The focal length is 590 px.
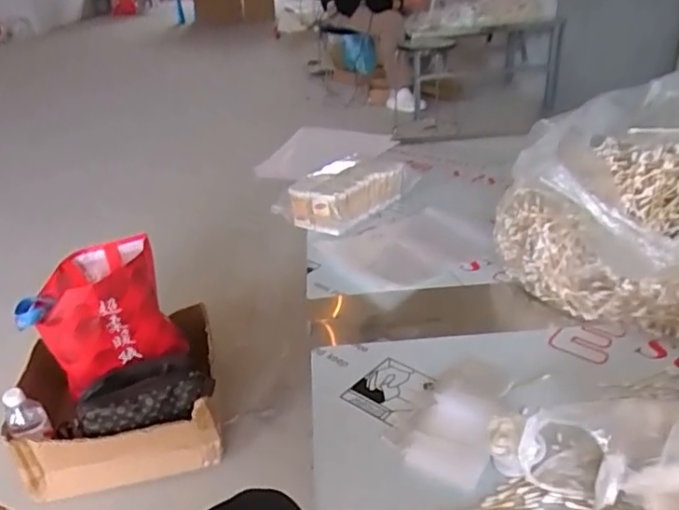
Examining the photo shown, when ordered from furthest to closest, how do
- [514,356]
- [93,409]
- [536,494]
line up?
[93,409]
[514,356]
[536,494]

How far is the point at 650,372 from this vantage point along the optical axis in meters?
0.655

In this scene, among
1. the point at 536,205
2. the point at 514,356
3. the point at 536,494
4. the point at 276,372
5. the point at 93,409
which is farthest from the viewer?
the point at 276,372

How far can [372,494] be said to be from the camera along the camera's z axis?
1.759ft

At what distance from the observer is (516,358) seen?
2.280 ft

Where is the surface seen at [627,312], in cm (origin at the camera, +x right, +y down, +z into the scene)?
(35.4, 7.1, 72.9)

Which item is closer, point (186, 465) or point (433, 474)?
point (433, 474)

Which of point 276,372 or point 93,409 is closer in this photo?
point 93,409

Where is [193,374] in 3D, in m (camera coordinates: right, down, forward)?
(-0.286, 0.233, 1.144)

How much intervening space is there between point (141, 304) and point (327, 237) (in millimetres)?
422

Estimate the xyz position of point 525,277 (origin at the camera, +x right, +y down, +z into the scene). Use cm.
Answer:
(25.6, 3.1, 81.3)

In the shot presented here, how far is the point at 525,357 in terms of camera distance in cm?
69.5

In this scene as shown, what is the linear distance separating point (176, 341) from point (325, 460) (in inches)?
30.53

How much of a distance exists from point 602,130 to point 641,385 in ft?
1.438

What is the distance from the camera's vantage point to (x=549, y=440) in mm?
580

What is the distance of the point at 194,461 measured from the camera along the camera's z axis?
112.1cm

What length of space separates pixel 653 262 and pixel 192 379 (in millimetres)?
838

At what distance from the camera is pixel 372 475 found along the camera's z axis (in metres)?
0.554

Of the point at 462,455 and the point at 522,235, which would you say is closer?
the point at 462,455

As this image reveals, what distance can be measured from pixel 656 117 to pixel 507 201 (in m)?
0.272

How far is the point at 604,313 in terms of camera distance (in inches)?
29.15

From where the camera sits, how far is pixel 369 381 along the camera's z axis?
67.6 centimetres

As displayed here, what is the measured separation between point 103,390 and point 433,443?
29.57 inches
